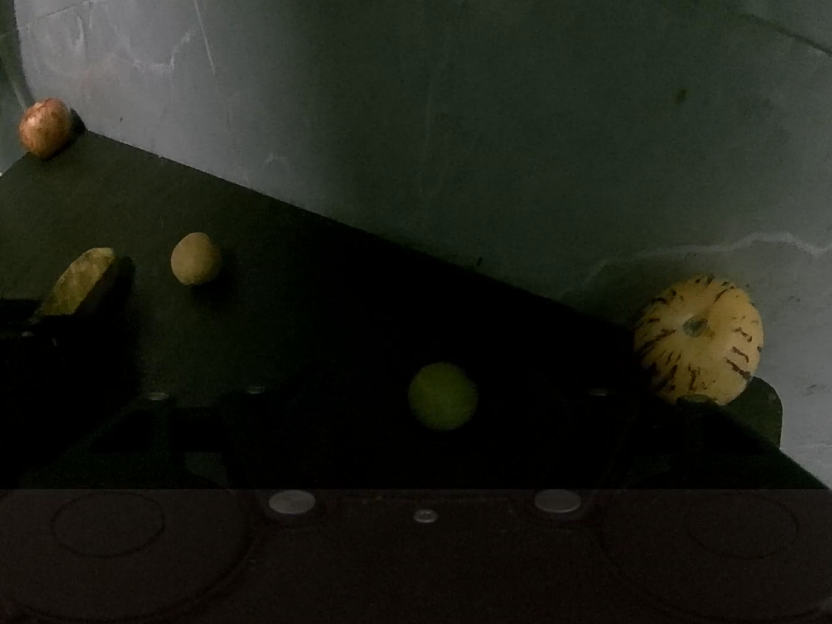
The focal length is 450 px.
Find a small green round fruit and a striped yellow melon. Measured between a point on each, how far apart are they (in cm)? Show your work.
Small green round fruit: pixel (442, 395), depth ~ 15.5 cm
Striped yellow melon: pixel (700, 333), depth ~ 13.9 cm
Offset in the image plane ~ 9.5 cm
Depth offset = 15.5 - 13.9 = 1.6 cm
Total distance = sqrt(offset in the image plane**2 + depth offset**2) = sqrt(9.5**2 + 1.6**2) = 9.6 cm
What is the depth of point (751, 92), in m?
0.11
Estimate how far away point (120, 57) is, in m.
0.25
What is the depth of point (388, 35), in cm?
15.9
